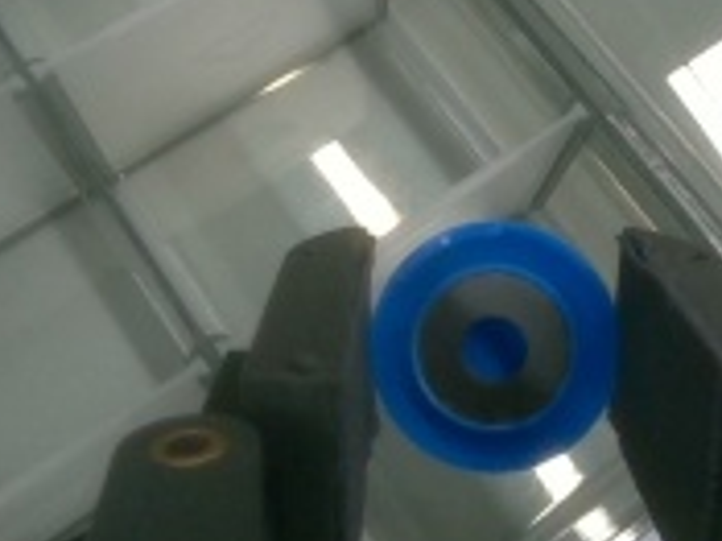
[request] Say which is more distant from the camera: point (x=253, y=212) or the small blue wheel at (x=488, y=348).
[reply] Point (x=253, y=212).
[request] From point (x=253, y=212), how far is the small blue wheel at (x=488, y=348)? (Unit: centimetres)
[reply] 8.4 centimeters.
[request] Please identify which of point (x=286, y=390) and point (x=398, y=39) is nearest the camera.
[reply] Point (x=286, y=390).
[request] Compute the depth of point (x=567, y=501) in camera coordinates. (Unit: centimetres)
[reply] 15.2 centimeters.
[request] Say which is nearer to the lens: point (x=629, y=14) or point (x=476, y=373).
[reply] Point (x=476, y=373).
[request] Give me the depth of point (x=237, y=88). (Unit: centimetres)
[reply] 16.3 centimeters.
[request] What's the 3D distance point (x=398, y=39) to point (x=286, y=390)? (Unit: centimetres)
[reply] 11.7 centimeters.
[request] I need the actual distance from point (x=476, y=373) to point (x=237, y=88), not the on-screen one. (Unit: centimetres)
[reply] 9.3 centimeters.
